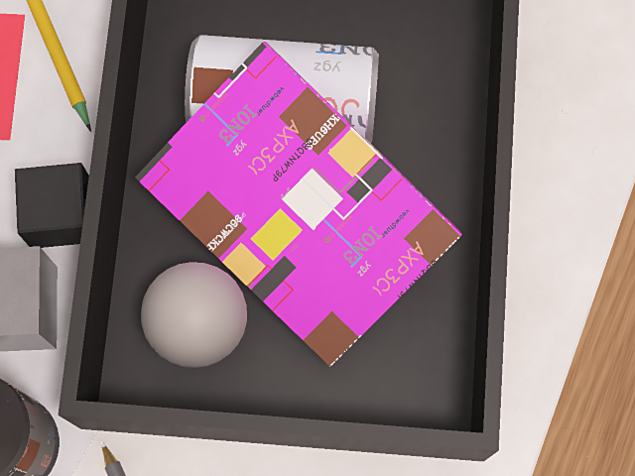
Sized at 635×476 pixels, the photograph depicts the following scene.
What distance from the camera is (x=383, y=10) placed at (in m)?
0.911

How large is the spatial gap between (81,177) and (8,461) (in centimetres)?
19.7

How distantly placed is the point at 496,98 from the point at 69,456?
0.357 m

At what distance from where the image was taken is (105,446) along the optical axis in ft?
2.735

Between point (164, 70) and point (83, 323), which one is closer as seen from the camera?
point (83, 323)

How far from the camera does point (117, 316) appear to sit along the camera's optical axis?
2.814 feet

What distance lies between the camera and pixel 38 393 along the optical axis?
848 millimetres

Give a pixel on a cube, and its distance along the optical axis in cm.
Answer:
(51, 204), 83.5 cm

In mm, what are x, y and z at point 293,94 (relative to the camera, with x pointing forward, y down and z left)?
(815, -90, 15)

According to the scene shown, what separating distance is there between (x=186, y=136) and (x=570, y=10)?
0.956ft

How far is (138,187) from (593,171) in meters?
0.308

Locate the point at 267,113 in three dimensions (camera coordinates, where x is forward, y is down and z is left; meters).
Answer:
(0.818, -0.078, 0.031)

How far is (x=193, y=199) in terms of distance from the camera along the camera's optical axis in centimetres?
82.8

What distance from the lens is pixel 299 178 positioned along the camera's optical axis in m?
0.821

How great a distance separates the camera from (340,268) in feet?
2.708

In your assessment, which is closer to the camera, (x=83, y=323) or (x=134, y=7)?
(x=83, y=323)

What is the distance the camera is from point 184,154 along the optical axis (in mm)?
825
